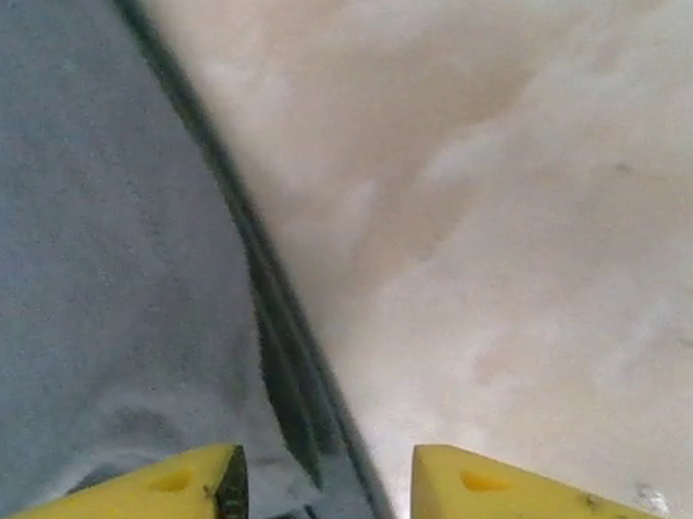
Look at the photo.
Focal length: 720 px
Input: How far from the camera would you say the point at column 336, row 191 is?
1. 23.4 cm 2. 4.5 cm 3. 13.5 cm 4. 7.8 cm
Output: 3
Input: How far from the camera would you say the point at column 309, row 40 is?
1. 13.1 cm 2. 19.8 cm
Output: 1
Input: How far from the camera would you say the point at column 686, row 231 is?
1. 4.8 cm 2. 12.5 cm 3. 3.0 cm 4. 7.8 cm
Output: 2
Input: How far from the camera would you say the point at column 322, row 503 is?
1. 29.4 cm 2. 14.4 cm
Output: 2
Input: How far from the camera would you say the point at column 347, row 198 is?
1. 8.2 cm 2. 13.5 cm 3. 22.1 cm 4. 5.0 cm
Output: 2
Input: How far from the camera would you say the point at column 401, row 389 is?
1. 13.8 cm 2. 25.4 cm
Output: 1
